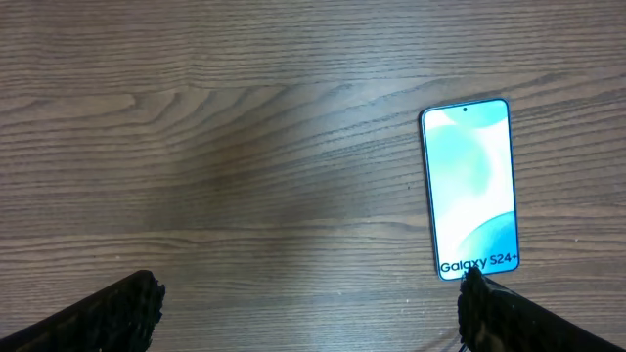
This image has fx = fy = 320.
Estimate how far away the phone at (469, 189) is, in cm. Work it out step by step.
True size ≈ 7.7 cm
Edge pixels: (427, 194), (514, 184)
Size in pixels = √((514 − 427)² + (194 − 184)²) = 88 px
Distance = focal length × true size / size in pixels = 320 × 7.7 / 88 = 28.0 cm
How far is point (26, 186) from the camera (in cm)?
28.2
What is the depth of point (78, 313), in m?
0.067
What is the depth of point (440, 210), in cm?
28.3
